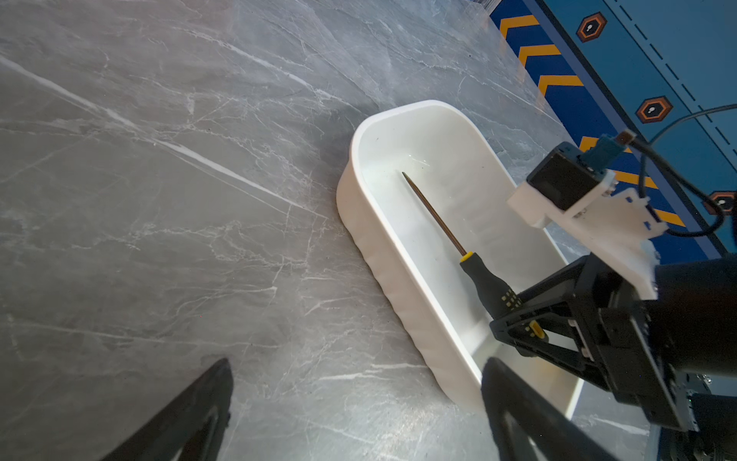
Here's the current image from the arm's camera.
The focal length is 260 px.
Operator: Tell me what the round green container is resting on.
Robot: It's white and oblong, on a grey marbled surface
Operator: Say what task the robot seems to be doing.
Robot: Handling a tool in a container
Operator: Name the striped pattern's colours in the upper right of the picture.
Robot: Yellow-orange and dark blue
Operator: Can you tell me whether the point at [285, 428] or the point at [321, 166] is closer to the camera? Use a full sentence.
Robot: Of the point at [285, 428] and the point at [321, 166], the shallower in depth is the point at [285, 428].
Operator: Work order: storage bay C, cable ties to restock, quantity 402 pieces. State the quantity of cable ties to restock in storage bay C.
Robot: The quantity to restock is 402 pieces.
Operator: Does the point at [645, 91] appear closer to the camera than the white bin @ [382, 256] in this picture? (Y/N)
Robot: N
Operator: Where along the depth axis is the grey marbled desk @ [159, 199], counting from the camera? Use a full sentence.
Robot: By my estimate, the grey marbled desk @ [159, 199] is 0.175 m from the camera.
